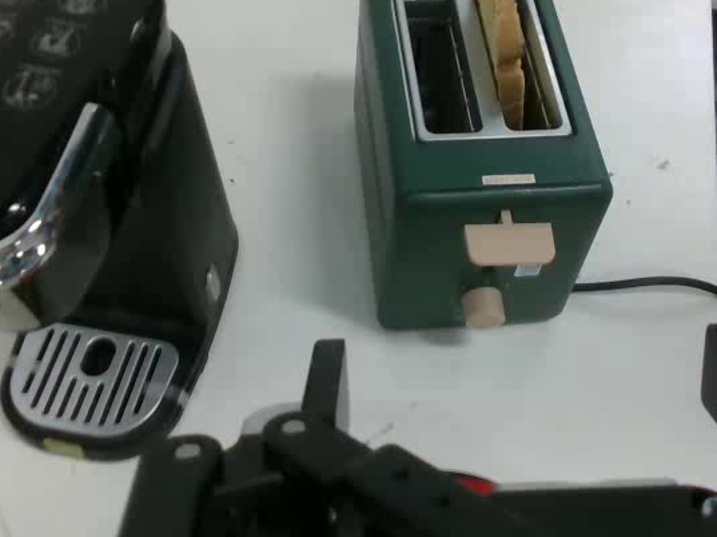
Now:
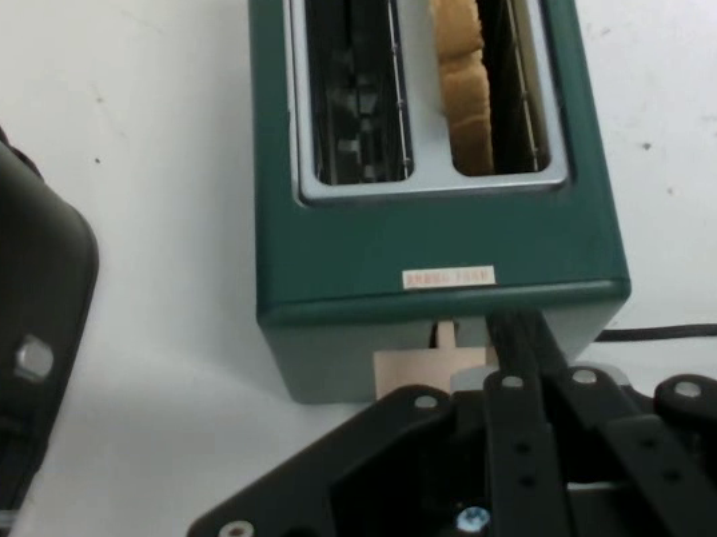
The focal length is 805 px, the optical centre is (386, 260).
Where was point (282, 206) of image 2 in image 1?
[406, 143]
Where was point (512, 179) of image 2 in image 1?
[540, 132]
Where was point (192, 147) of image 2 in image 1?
[297, 172]
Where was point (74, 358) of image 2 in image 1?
[225, 300]
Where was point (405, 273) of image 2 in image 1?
[483, 177]
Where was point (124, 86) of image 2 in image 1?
[247, 134]
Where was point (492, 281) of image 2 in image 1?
[533, 181]
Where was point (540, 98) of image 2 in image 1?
[552, 93]
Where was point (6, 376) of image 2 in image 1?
[200, 291]
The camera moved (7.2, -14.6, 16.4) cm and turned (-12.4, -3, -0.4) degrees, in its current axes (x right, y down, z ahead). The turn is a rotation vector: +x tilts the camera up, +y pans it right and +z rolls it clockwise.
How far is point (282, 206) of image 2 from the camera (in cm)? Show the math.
Same point in image 1: (406, 143)
Lens distortion: small
With the camera's turn undone = (406, 143) rotated by (12.4, 3, 0.4) degrees = (452, -44)
Shift in y = -44 - 206 = -250 px
Pixels from centre = -44 - 260 = -304 px
Depth = (focal length × move down - pixels from centre × move ahead) / shift = (805 × (-14.6) - (-304) × 16.4) / (-250) = (-11753 - (-4985.6)) / (-250) = -6767.4 / (-250) = 27.1 cm
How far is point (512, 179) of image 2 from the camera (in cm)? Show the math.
Same point in image 1: (540, 132)
Lens distortion: small
With the camera's turn undone = (540, 132) rotated by (12.4, 3, 0.4) degrees = (597, -58)
Shift in y = -58 - 179 = -237 px
Pixels from centre = -58 - 260 = -318 px
Depth = (focal length × move down - pixels from centre × move ahead) / shift = (805 × (-14.6) - (-318) × 16.4) / (-237) = (-11753 - (-5215.2)) / (-237) = -6537.8 / (-237) = 27.6 cm
